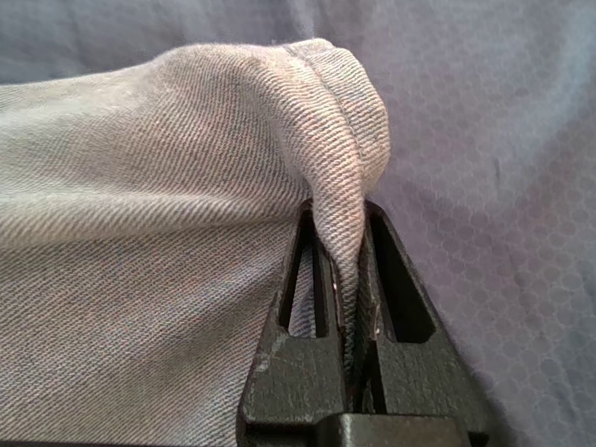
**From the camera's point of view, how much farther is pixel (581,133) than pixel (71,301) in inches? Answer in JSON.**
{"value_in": 2.5}

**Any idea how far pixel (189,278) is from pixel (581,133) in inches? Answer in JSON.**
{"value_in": 8.1}

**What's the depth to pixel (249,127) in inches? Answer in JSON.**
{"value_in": 5.8}

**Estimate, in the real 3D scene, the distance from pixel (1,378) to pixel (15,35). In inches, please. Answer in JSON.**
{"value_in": 6.9}

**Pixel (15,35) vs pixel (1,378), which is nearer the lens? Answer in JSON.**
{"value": "pixel (1,378)"}

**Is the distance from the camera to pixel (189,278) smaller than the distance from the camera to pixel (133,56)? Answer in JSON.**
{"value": true}

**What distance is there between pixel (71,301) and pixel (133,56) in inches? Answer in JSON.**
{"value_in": 5.2}

